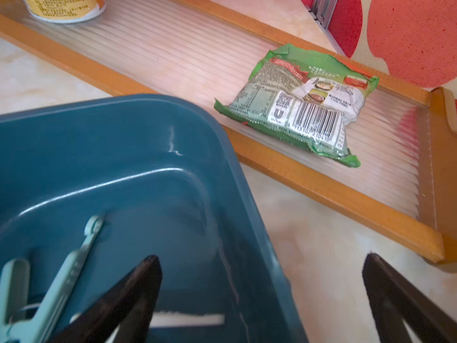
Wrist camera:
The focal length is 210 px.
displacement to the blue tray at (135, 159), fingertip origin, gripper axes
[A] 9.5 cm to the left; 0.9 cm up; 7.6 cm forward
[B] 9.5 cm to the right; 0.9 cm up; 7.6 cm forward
A
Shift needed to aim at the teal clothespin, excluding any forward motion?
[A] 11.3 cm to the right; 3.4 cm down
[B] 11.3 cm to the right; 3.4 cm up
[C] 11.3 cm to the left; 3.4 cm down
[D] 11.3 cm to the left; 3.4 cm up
C
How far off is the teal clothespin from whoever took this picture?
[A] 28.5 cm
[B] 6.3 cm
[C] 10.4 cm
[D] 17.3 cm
C
